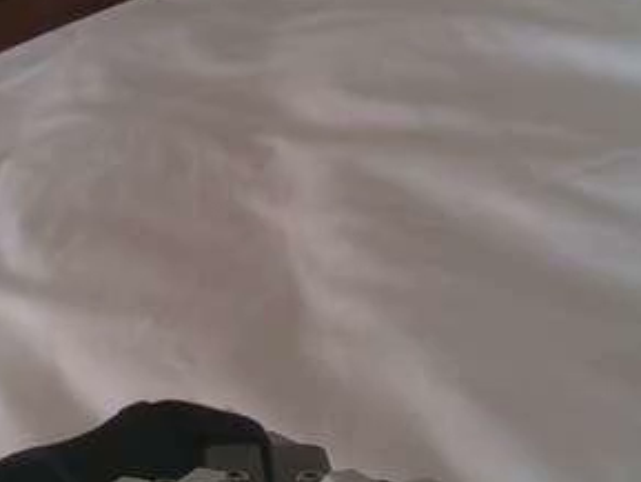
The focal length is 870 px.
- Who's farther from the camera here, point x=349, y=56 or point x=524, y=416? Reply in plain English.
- Given point x=349, y=56 and point x=524, y=416, the farther one from the lens is point x=349, y=56.
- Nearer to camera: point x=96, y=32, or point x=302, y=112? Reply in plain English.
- Between point x=302, y=112 and point x=96, y=32, the nearer to the camera turns out to be point x=302, y=112.
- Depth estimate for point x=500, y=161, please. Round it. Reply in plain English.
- The estimated depth of point x=500, y=161 from the camera is 50 cm.
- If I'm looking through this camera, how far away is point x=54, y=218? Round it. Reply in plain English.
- Measured from the camera, point x=54, y=218 is 65 cm away.
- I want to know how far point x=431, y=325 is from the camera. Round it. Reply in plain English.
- Measured from the camera, point x=431, y=325 is 40 cm away.
